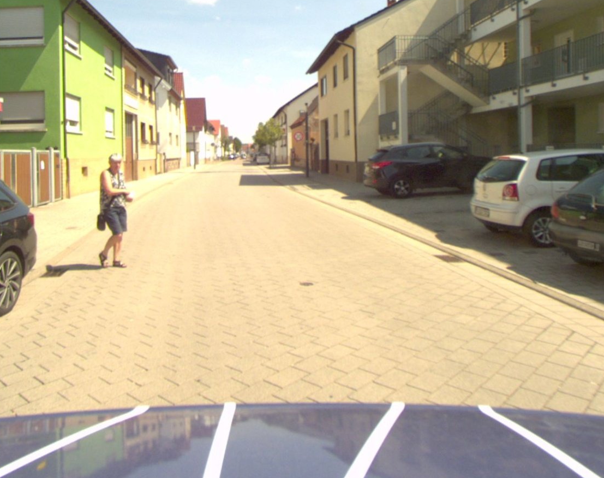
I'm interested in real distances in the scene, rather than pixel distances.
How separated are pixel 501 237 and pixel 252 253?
3.97 m

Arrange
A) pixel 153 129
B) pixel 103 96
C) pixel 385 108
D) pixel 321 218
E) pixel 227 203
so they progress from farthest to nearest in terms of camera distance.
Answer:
pixel 153 129
pixel 385 108
pixel 103 96
pixel 227 203
pixel 321 218

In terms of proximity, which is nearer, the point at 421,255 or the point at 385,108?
the point at 421,255

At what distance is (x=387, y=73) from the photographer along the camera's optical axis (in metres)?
20.9

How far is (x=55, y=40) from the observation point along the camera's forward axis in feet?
48.7

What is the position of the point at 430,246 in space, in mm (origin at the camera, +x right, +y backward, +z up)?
(2284, -9747, -72)

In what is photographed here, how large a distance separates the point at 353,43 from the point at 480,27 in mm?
5626

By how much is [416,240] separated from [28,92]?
13246 millimetres

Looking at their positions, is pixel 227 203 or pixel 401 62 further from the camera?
pixel 401 62

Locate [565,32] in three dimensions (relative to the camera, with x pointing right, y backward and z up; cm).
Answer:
(978, -1926, 780)

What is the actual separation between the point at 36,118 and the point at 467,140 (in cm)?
1834

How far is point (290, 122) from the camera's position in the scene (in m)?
57.9

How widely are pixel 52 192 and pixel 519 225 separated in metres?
13.0

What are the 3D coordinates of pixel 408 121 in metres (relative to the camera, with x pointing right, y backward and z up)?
(4.06, -19.81, 4.65)

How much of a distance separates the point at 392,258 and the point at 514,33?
15763 millimetres

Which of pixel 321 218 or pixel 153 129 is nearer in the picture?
pixel 321 218

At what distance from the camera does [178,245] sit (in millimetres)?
9158

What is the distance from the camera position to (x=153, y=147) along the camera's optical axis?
32.5 m

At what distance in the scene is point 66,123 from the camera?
1612 centimetres

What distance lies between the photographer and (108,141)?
70.1ft

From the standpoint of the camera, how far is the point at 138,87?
2750 cm

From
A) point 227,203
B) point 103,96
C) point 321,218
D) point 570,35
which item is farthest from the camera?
point 103,96

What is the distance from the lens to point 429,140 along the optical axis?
20.3m
